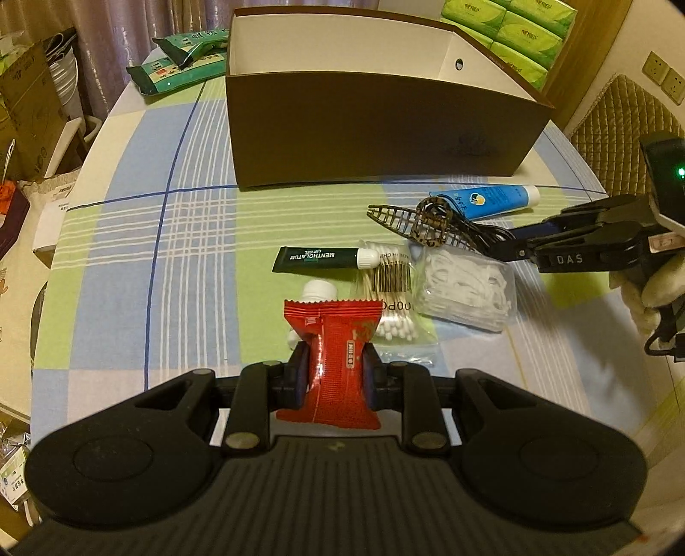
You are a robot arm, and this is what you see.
[request] For this image, determine the depth of the spot at 76,350. Measure in m.
[reply] That's 0.187 m.
[request] does the spot at 306,75 sit closer to the lens than the spot at 523,218 does
[reply] yes
[request] What's the range from the camera to the spot at 484,191, in m?
[reply] About 0.322 m.
[request] In this picture, how far from the camera is the spot at 394,282, in m?
[reply] I'd estimate 0.229 m.
